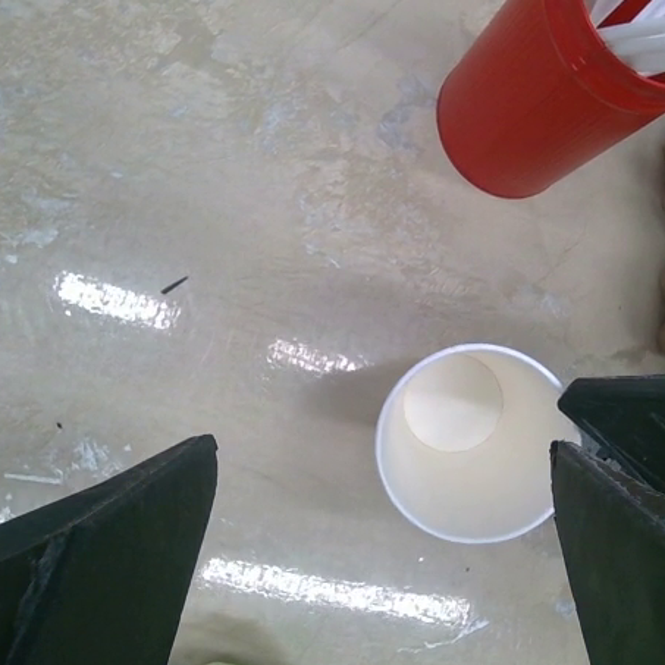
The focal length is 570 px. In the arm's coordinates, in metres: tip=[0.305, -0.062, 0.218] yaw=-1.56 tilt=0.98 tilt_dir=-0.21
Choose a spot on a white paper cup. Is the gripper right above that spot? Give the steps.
White paper cup: pixel (470, 422)
Spot straight below the gripper: (287, 430)
Error right in the image: about 0.102 m
Error up in the image: about 0.006 m
Image right, in the arm's axes = (cos(yaw), sin(yaw)) = (cos(-1.56), sin(-1.56)) = (0.011, -1.000)
Image up, in the arm's axes = (-sin(yaw), cos(yaw)) = (1.000, 0.011)
Move = error right * image right + error up * image up = 0.102 * (0.011, -1.000) + 0.006 * (1.000, 0.011) = (0.007, -0.102) m
Target = tip + move = (0.305, -0.062) + (0.007, -0.102) = (0.312, -0.164) m
Distance to move = sqrt(0.007^2 + (-0.102)^2) = 0.102 m
Lined up (within 0.02 m)? 0.102 >= 0.02, so no
